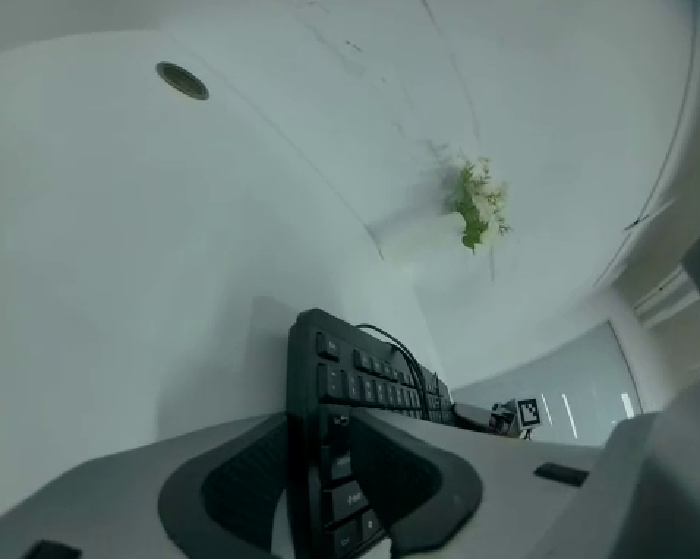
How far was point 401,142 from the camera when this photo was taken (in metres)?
0.38

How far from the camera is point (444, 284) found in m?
0.84

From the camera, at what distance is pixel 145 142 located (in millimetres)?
93

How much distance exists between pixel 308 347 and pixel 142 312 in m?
0.08

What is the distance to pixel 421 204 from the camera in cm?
50.8

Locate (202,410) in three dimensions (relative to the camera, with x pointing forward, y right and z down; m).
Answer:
(0.077, -0.066, 0.059)

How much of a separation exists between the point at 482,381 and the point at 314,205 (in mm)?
2531

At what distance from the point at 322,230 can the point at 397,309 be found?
0.814ft

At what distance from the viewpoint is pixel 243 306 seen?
0.413 ft

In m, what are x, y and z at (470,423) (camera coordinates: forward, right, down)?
(0.345, 0.234, 0.264)

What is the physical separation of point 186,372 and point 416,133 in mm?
474

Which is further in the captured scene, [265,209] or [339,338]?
[265,209]

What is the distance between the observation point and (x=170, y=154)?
0.11 meters

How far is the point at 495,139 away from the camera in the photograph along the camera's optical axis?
0.40 meters

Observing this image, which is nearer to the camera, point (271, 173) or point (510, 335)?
point (271, 173)

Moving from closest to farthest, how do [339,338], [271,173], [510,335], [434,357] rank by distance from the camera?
1. [339,338]
2. [271,173]
3. [434,357]
4. [510,335]

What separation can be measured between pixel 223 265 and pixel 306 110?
0.32 m

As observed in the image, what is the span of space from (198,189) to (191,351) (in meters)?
0.11

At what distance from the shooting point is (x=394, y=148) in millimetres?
390

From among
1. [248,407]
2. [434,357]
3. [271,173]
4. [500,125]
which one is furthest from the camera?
[434,357]

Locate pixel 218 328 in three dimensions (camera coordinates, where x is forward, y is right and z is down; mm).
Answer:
(104, -70, 26)

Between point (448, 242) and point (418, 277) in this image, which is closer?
point (448, 242)

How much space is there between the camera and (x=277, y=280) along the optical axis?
0.539 ft
